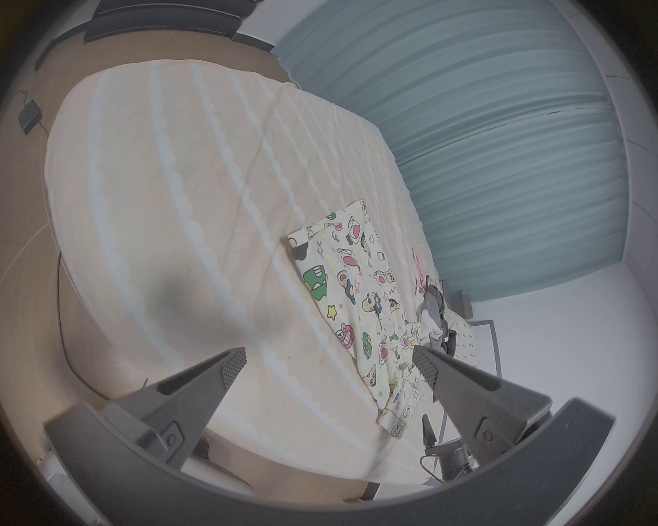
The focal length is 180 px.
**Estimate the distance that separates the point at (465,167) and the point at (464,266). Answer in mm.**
956 millimeters.

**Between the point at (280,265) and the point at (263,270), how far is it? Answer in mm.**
25 millimeters.

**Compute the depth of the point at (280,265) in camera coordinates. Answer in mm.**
220 millimeters.

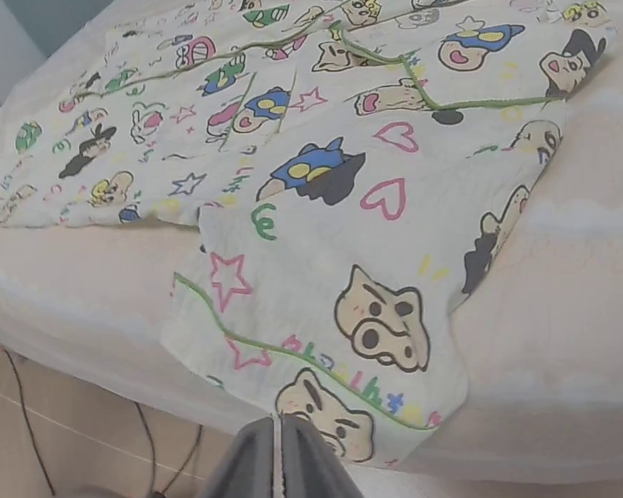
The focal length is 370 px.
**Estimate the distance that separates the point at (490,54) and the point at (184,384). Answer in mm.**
268 millimeters.

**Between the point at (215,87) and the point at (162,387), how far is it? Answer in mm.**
240 millimeters.

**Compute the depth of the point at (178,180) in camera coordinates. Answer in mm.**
233 millimeters.

